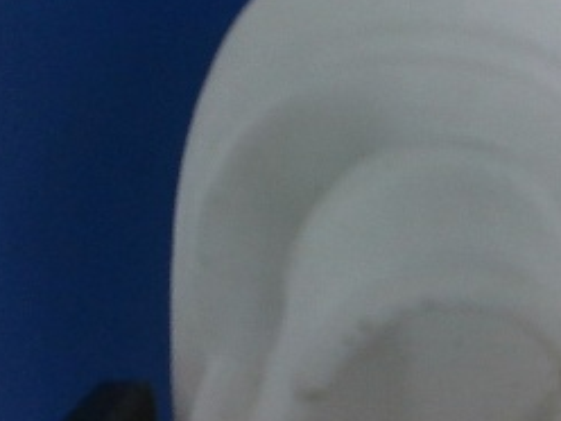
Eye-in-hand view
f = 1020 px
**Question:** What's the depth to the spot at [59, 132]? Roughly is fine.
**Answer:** 167 mm

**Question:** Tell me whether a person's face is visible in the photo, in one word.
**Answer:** No

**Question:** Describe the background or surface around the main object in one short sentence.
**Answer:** The background is a plain, dark blue surface.

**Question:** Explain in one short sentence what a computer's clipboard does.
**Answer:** It temporarily holds copied or cut data so it can be pasted elsewhere.

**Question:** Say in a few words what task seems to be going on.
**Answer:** Approaching a white object up close

